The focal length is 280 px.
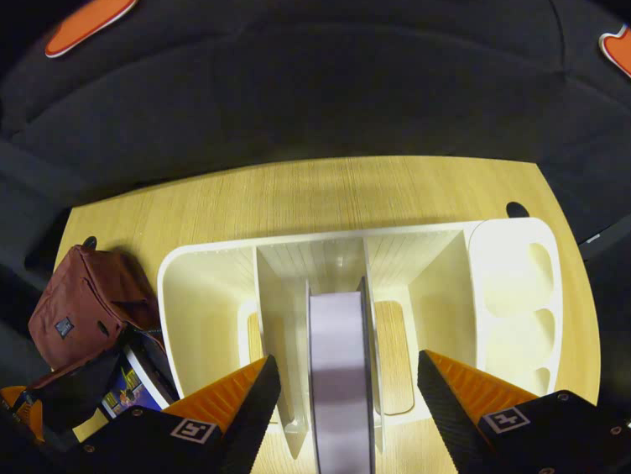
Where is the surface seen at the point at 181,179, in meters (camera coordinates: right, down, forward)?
(-0.262, -0.129, 0.468)

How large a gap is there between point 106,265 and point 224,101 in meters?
0.314

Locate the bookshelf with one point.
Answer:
(216, 293)

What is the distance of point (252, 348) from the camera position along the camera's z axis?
0.323 m

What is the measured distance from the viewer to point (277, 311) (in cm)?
22.8

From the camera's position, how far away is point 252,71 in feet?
0.728

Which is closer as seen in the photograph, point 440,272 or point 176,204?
point 440,272

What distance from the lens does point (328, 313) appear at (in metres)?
0.121

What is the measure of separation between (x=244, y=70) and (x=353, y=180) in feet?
0.895

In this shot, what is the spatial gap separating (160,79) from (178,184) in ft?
0.970

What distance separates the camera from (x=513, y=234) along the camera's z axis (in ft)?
0.629

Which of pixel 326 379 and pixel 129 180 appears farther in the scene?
pixel 129 180

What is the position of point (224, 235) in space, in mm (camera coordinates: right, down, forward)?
(-150, -4, 424)

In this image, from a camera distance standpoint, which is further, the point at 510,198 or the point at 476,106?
the point at 510,198

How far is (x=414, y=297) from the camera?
0.316 meters

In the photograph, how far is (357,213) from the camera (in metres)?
0.414

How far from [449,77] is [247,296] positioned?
1.291 feet

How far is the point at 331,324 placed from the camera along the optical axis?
119 mm
